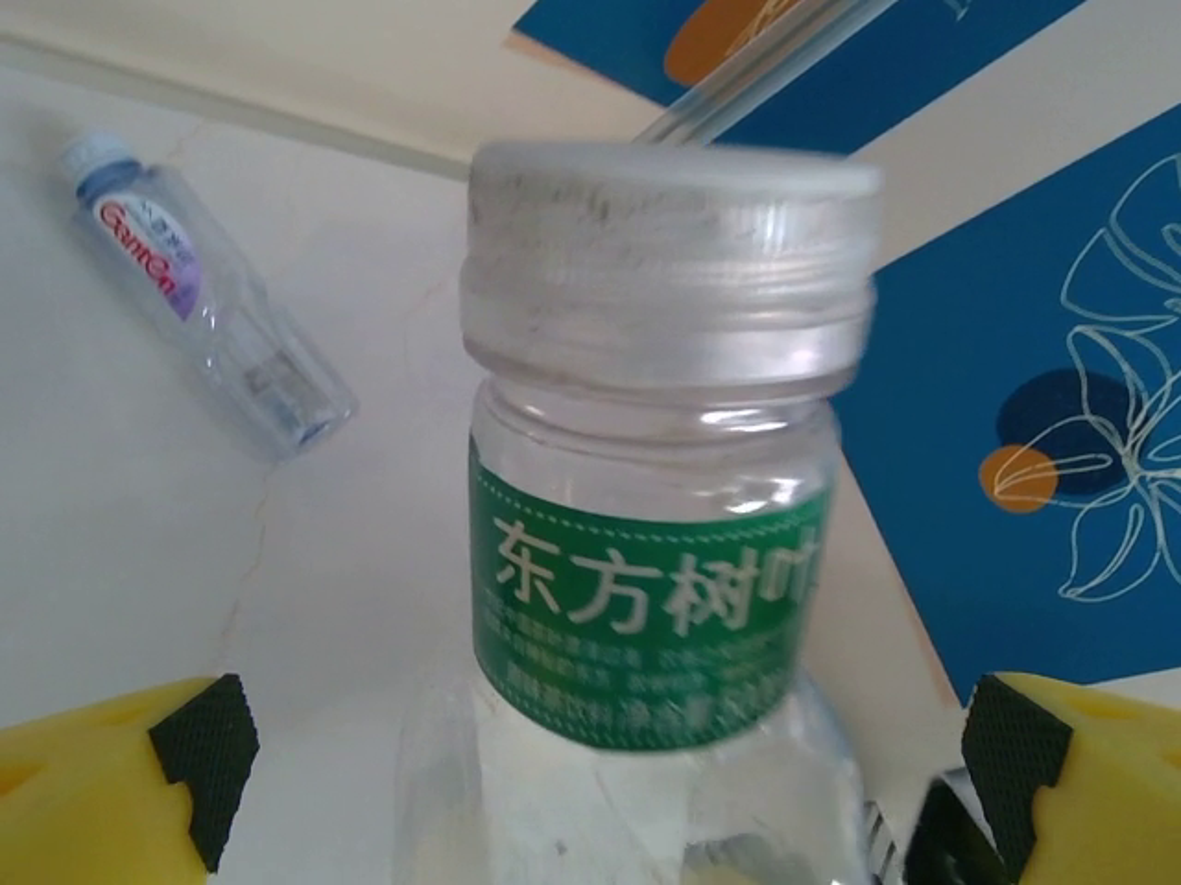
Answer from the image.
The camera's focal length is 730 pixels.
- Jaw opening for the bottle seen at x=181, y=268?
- 5.4 cm.
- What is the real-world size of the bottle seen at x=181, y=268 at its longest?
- 17.9 cm.
